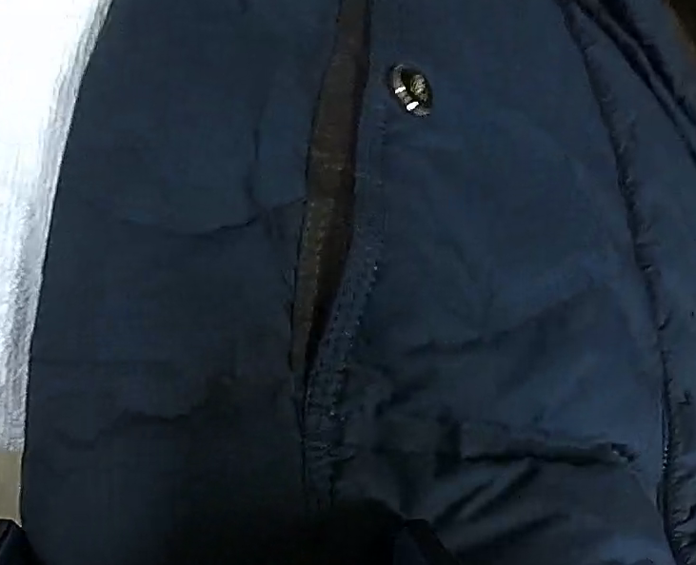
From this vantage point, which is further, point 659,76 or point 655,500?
point 659,76

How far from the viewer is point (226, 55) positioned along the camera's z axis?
0.394 feet

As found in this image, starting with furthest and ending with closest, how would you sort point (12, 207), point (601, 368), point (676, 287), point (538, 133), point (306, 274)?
1. point (676, 287)
2. point (538, 133)
3. point (601, 368)
4. point (306, 274)
5. point (12, 207)

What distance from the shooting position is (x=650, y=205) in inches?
10.51

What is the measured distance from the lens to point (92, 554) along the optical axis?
84 millimetres

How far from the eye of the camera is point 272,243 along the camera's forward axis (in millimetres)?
115

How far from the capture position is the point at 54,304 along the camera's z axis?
0.094 m

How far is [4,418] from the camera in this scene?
0.091 metres

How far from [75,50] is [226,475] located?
93 mm

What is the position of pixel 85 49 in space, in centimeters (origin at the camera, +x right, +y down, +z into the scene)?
(-5.5, -5.4, 11.4)

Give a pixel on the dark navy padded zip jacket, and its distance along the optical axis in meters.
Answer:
(396,256), 0.127 meters

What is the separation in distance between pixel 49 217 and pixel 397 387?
3.02 inches

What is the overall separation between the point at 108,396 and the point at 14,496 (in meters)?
0.030

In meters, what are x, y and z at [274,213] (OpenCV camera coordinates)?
(-0.014, -0.014, 0.117)

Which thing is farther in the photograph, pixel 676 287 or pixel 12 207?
pixel 676 287

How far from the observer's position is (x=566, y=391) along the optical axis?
0.144 meters

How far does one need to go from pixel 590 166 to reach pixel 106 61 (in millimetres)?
178

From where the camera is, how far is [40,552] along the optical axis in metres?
0.082
